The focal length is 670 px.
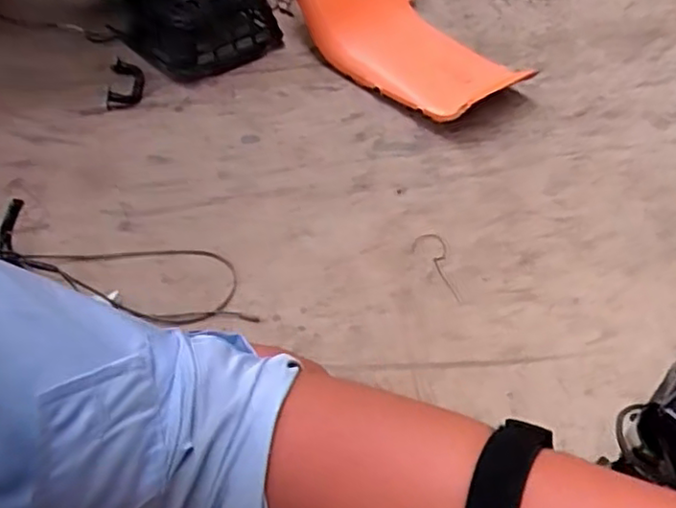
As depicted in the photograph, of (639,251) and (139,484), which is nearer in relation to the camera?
(139,484)

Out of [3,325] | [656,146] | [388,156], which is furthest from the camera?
[656,146]

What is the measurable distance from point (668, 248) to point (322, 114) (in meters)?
0.771

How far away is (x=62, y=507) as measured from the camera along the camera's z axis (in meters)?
0.257

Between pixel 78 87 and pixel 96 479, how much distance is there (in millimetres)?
1402

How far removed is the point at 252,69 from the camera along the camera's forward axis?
5.064 ft

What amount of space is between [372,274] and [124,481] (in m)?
0.942

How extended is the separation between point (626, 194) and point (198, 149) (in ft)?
2.960

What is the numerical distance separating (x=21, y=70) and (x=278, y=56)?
0.585 meters

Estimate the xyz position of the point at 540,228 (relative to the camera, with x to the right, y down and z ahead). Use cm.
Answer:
(39.7, -5.0, 132.3)

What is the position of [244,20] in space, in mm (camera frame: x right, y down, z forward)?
(-219, -545, 1573)

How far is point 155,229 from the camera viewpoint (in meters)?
1.220

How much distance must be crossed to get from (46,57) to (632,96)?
1407 millimetres

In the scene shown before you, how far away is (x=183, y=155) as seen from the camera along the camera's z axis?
136.3cm

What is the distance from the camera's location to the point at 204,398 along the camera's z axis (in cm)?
30.7

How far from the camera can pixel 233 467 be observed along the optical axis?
30.2 centimetres

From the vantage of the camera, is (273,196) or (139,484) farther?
(273,196)

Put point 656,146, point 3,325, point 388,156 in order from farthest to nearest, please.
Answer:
1. point 656,146
2. point 388,156
3. point 3,325

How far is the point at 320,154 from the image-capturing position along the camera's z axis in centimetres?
139.8

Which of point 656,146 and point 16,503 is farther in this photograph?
point 656,146

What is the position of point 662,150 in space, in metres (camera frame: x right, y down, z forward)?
(0.749, -0.238, 1.558)

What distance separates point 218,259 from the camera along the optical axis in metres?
1.194

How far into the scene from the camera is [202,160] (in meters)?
1.359
